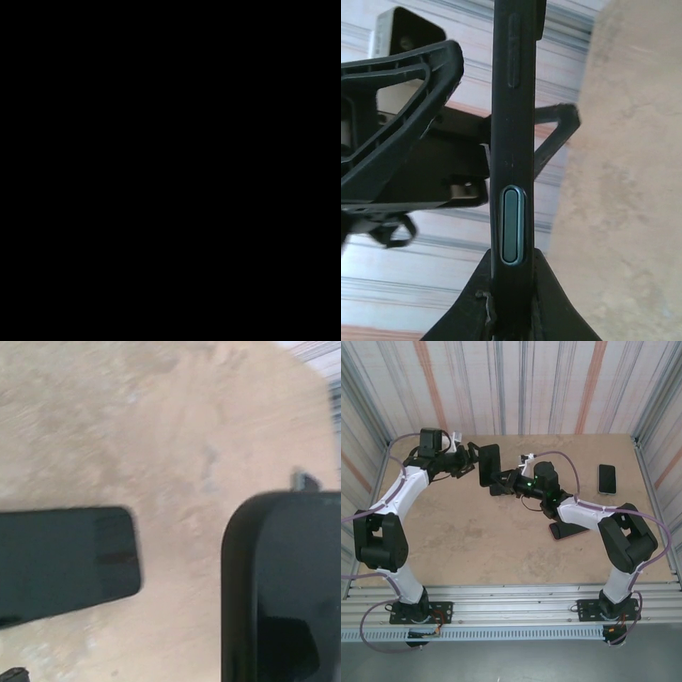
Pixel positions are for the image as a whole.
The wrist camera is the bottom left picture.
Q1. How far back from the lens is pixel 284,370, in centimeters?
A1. 62.2

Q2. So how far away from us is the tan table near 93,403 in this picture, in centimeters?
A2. 35.6

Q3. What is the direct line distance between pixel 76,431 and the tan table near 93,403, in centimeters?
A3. 3.2

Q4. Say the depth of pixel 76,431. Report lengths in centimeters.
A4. 34.0

